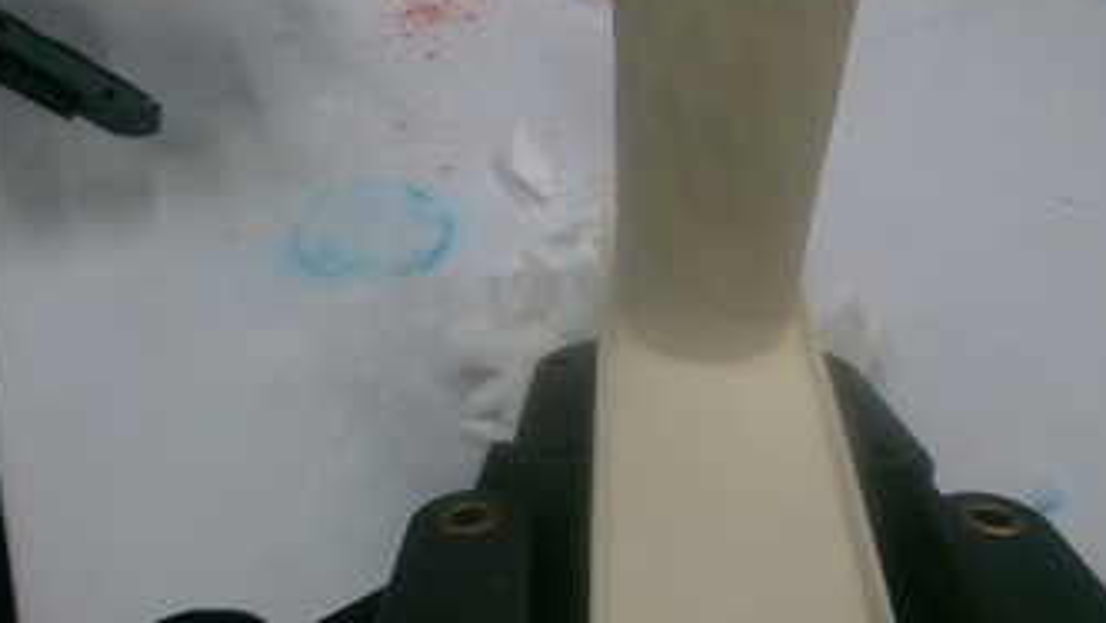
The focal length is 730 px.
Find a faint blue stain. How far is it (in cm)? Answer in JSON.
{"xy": [374, 228], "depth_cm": 22.7}
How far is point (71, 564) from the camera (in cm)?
16.0
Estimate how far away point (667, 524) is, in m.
0.077
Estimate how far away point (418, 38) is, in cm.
28.9
